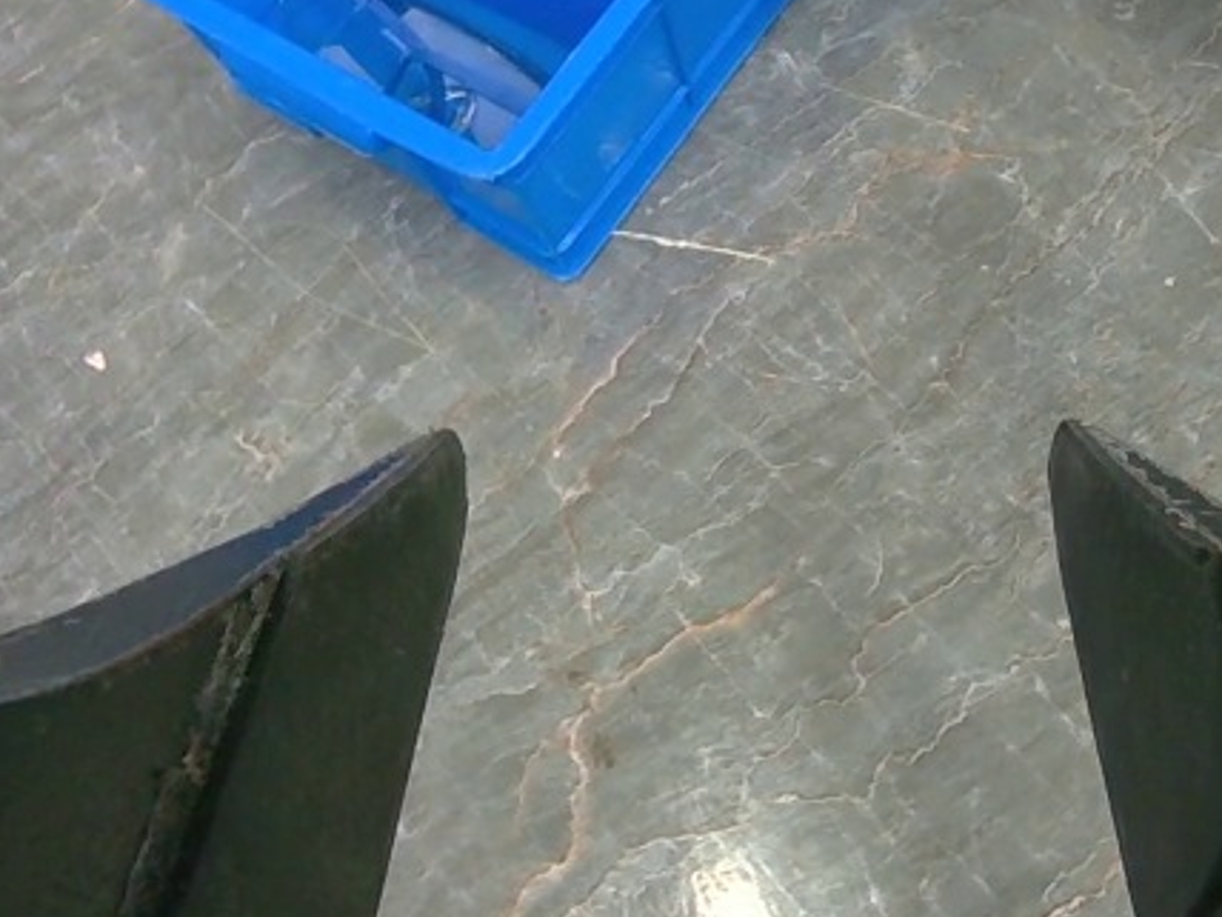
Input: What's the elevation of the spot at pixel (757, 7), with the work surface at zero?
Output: It's 17 mm up.
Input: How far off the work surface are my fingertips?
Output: The tips are 219 mm up.
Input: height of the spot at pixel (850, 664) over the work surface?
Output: Its height is 0 mm.
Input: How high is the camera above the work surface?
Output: It's 361 mm up.
